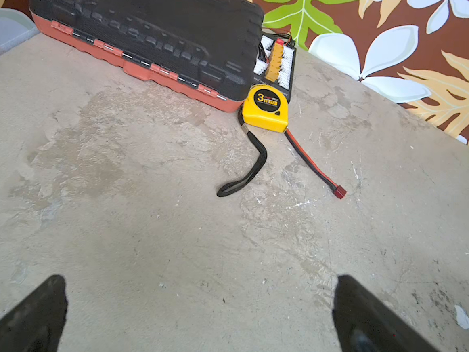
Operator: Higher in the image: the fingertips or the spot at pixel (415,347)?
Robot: The fingertips
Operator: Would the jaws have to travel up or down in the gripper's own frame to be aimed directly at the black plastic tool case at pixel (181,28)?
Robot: up
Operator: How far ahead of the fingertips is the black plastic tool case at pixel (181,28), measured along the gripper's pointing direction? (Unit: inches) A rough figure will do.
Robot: 11
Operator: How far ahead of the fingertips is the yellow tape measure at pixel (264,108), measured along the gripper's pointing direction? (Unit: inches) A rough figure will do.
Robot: 10
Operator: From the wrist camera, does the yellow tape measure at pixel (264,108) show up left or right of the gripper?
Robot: right
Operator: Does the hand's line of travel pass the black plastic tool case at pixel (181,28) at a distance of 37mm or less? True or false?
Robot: False
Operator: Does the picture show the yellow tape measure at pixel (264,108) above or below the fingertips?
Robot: Above
